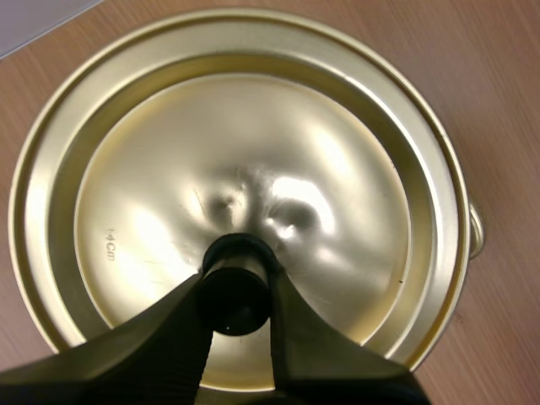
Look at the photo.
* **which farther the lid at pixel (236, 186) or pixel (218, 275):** The lid at pixel (236, 186).
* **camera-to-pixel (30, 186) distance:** 13.8 centimetres.
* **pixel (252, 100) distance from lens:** 14.6 centimetres.
